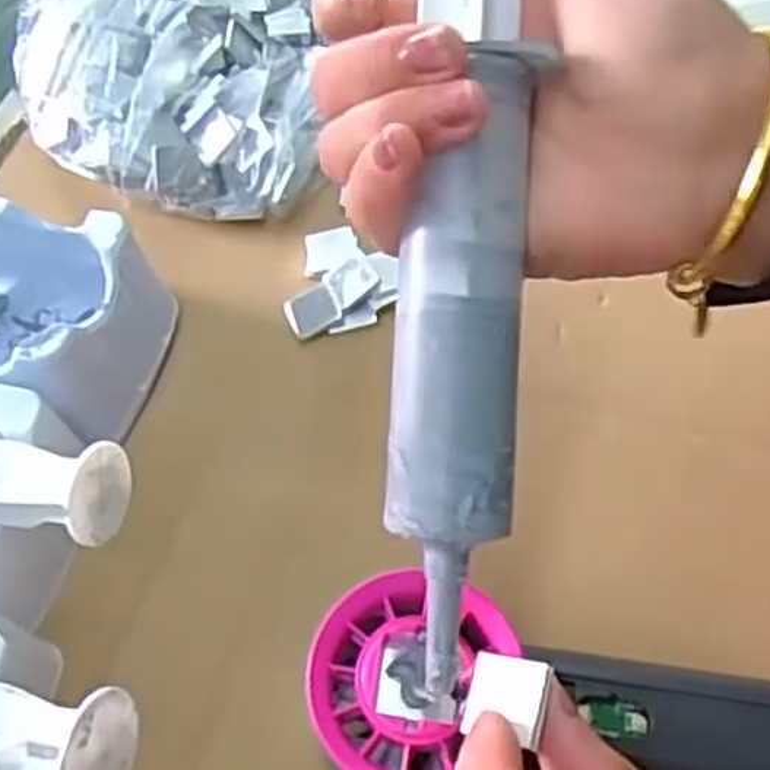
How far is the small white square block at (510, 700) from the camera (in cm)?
25.6
